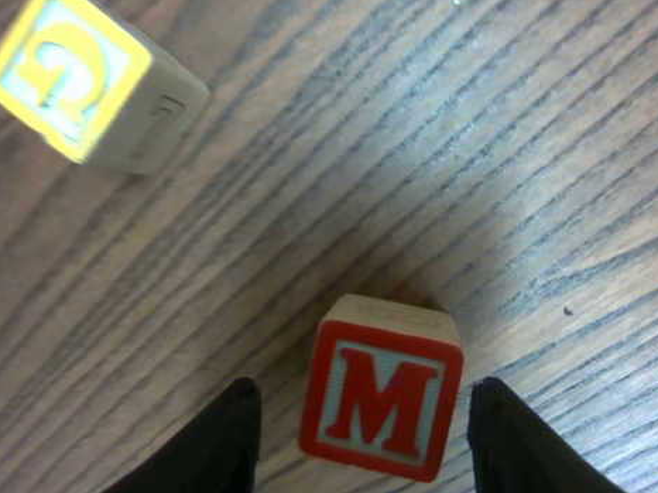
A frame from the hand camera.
The planar move that aligns the end effector with the yellow cube is 2.3 inches to the left and 2.4 inches up.
